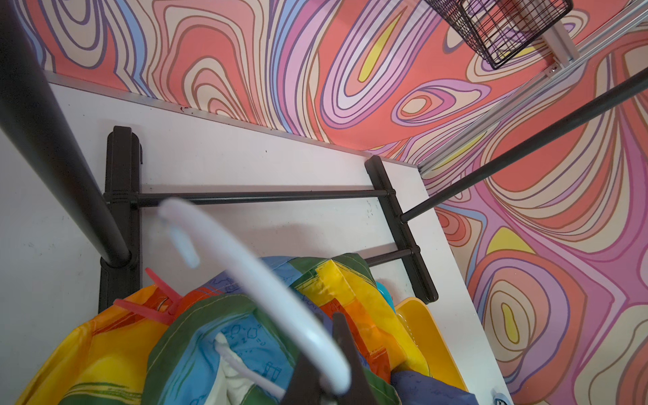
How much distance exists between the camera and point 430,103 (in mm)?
624

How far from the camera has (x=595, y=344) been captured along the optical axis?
1.628ft

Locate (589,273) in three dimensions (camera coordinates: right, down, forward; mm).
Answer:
(602, 150, 511)

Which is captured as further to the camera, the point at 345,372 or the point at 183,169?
the point at 183,169

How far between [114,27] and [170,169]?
0.684ft

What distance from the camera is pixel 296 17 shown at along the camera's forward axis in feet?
1.282

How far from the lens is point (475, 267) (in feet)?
2.351

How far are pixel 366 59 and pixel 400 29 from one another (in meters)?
0.079

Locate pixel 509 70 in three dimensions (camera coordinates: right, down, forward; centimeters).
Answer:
(47.9, -31.9, 57.6)

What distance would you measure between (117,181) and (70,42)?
0.231 metres

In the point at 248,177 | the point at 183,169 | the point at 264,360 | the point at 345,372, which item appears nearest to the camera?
the point at 345,372

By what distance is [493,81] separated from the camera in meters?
0.599

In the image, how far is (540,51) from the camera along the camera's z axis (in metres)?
0.543

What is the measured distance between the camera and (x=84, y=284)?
0.281 m

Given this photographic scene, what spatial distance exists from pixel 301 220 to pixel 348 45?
345mm

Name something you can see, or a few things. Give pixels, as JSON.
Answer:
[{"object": "white hanger", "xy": [273, 284]}]

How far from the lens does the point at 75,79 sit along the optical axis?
384mm

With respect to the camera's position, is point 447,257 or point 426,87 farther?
point 447,257
